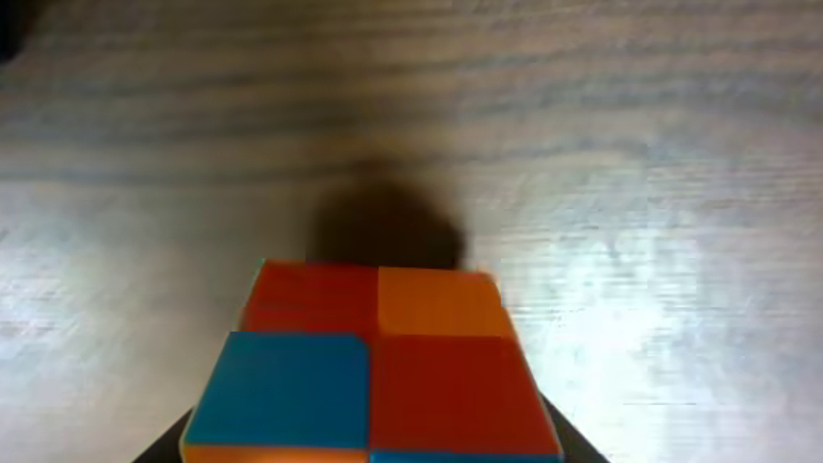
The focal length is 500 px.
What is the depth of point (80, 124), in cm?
10.7
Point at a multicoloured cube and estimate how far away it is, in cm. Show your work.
Pixel: (373, 414)
Edge pixels: (206, 388), (535, 388)
Size in the image = 535 − 206 = 329 px
Real size ≈ 4.7 cm
Distance from the camera = focal length × real size ÷ size in the image = 500 × 4.7 ÷ 329 = 7.1 cm
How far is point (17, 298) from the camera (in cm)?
13.0
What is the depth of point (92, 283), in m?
0.125
